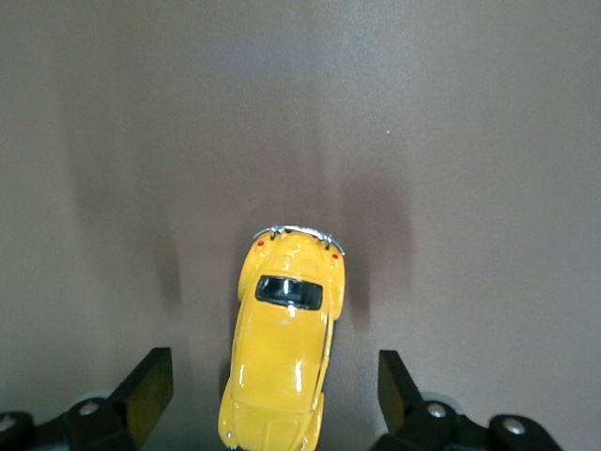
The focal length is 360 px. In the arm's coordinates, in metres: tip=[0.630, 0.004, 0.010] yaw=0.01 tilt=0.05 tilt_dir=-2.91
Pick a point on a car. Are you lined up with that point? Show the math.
Car: at (282, 352)
Going straight down, the gripper lands at: (278, 359)
Error right in the image ≈ 0.003 m
Error up in the image ≈ 0.011 m
Image right, in the arm's axes = (cos(yaw), sin(yaw)) = (cos(0.01), sin(0.01)) = (1.000, 0.010)
Image up, in the arm's axes = (-sin(yaw), cos(yaw)) = (-0.010, 1.000)
Move = error right × image right + error up × image up = 0.003 × (1.000, 0.010) + 0.011 × (-0.010, 1.000) = (0.003, 0.011) m
Goal = tip + move = (0.630, 0.004) + (0.003, 0.011) = (0.633, 0.015) m
Distance to move = √(0.003² + 0.011²) = 0.011 m
Lined up (within 0.02 m)? 0.011 < 0.02, so yes
